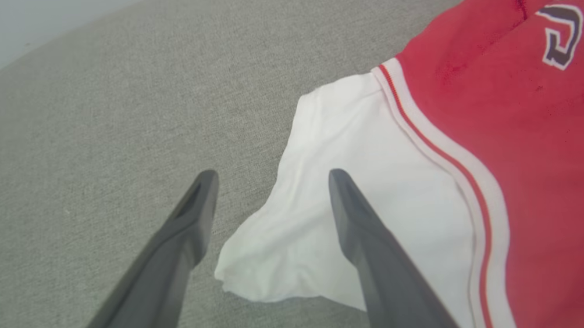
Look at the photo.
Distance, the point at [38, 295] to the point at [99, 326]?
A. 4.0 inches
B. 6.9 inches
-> B
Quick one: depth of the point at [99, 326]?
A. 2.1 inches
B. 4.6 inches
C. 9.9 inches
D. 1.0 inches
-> A
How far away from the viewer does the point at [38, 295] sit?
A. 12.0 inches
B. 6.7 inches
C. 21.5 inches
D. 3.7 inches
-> B
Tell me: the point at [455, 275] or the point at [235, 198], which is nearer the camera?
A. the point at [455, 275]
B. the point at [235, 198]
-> A
